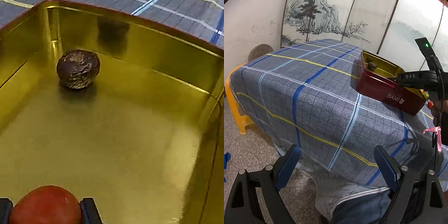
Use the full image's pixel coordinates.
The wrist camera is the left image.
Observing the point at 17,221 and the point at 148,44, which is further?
the point at 148,44

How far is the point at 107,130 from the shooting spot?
18.4 centimetres

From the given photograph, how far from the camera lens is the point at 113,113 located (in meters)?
0.19

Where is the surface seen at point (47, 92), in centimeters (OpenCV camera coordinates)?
(-5.2, -1.6, 20.1)

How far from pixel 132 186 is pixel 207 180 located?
0.06 meters

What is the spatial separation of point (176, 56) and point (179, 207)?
11.9 centimetres

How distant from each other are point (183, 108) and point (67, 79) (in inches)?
3.83

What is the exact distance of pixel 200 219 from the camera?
0.475 feet

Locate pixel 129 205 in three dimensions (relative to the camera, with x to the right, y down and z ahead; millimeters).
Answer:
(12, 56, 148)

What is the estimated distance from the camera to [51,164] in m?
0.16

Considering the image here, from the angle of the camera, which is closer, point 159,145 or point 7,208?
point 7,208

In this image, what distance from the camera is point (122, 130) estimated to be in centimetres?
18.5

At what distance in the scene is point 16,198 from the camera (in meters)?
0.14

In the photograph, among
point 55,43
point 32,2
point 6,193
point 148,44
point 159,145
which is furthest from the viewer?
point 32,2

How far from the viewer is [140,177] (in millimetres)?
161

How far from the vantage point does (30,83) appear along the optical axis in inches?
8.05

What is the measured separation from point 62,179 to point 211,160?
110 mm
